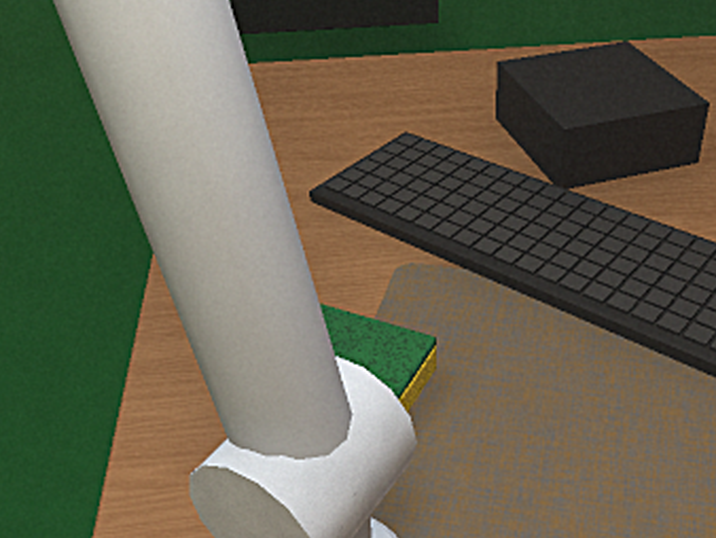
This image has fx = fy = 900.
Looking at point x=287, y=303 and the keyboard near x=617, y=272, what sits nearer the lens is point x=287, y=303.
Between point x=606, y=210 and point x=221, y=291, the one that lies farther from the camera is point x=606, y=210.
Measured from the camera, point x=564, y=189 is 73.7 centimeters away.
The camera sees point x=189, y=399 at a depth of 58.8 centimeters.
